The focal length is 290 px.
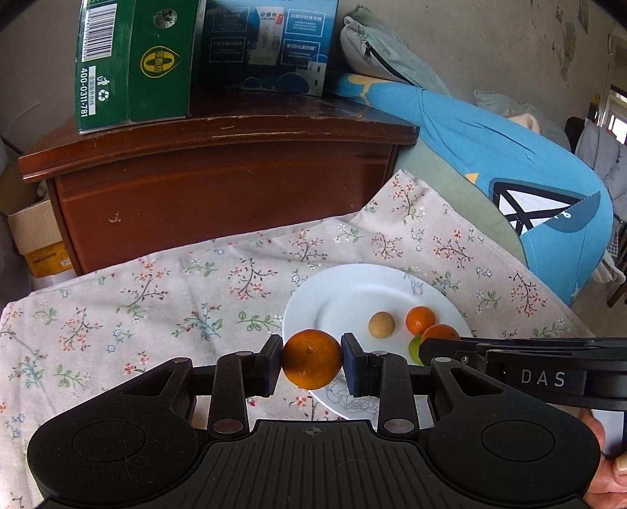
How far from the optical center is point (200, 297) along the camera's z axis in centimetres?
29.5

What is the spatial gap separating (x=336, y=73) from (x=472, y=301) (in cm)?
51.3

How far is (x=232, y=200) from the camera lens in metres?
0.330

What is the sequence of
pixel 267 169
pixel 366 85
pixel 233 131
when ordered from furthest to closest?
pixel 366 85 > pixel 267 169 > pixel 233 131

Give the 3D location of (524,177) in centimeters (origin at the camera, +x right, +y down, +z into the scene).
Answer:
(23.9, -10.6, 25.7)

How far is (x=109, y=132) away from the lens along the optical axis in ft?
0.637

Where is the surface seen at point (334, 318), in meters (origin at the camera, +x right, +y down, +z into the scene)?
(0.021, 0.050, 0.299)

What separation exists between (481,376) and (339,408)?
0.518 feet

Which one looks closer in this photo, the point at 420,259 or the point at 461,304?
the point at 461,304

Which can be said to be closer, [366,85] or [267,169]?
[267,169]

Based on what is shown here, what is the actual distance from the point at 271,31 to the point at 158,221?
0.387m

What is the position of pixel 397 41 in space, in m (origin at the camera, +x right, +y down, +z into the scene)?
(0.149, -0.410, 0.389)

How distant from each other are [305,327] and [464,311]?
0.699 ft

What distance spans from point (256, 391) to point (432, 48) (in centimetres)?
106.5

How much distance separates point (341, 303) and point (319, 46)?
17.42 inches

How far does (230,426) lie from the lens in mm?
61

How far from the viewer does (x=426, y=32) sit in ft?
2.165

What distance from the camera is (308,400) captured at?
232 mm

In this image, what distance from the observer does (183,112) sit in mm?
224

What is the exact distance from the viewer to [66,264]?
0.366 m

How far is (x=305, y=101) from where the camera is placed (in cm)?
38.4

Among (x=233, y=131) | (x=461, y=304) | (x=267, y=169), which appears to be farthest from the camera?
(x=461, y=304)
